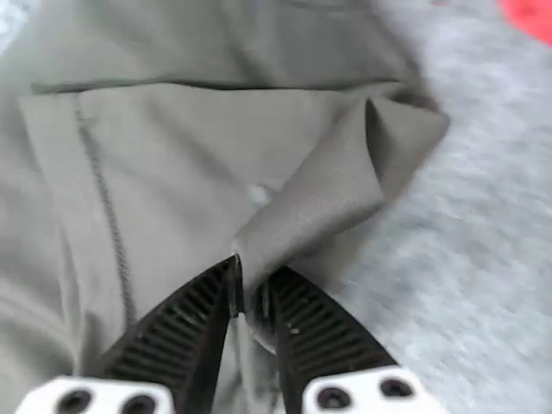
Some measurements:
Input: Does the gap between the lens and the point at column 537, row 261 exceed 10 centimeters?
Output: yes
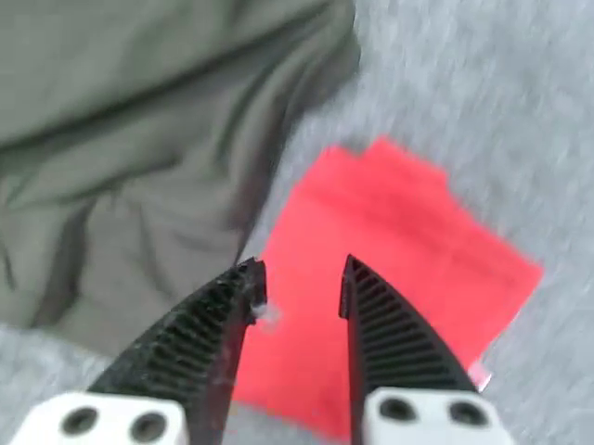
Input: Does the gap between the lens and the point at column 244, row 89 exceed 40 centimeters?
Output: no
